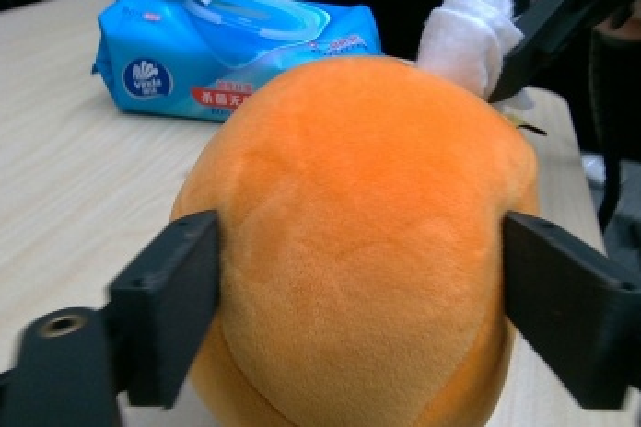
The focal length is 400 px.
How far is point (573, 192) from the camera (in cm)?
27.4
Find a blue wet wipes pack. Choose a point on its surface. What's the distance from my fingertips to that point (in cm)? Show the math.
Where the fingertips would meet: at (356, 234), depth ~ 11.4 cm
Blue wet wipes pack: at (190, 54), depth ~ 26.4 cm
Ahead = object depth - fingertip depth = 26.4 - 11.4 = 15.0 cm
Right of the fingertips ~ -9.7 cm
Down from the fingertips ~ -11.0 cm
Total distance = sqrt(ahead**2 + right**2 + down**2) = sqrt(15.0**2 + (-9.7)**2 + (-11.0)**2) = 21.0 cm
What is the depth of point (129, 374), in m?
0.07
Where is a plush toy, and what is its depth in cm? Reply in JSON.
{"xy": [363, 172], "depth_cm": 8.0}
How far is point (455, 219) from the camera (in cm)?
7.9
